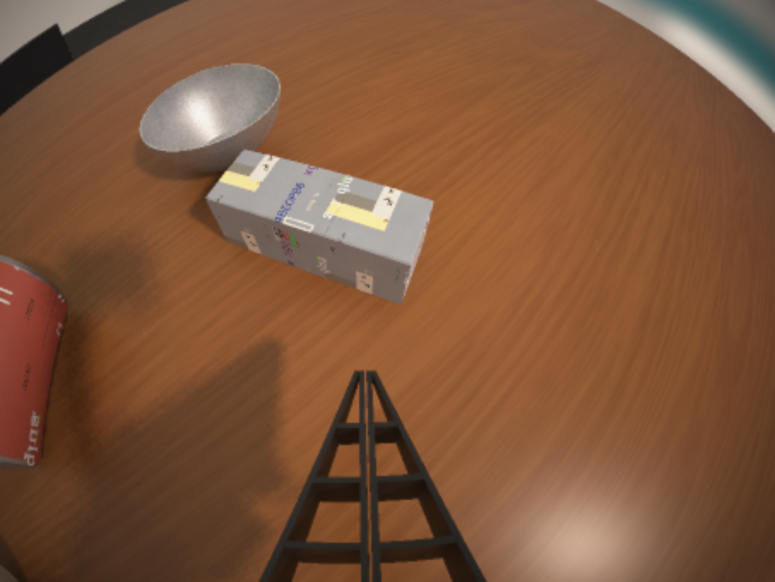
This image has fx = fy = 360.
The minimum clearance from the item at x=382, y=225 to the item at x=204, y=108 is 0.008 meters.
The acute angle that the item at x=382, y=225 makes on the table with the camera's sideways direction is 19 degrees.
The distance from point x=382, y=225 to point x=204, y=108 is 0.189 meters.
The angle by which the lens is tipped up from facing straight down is 26 degrees.
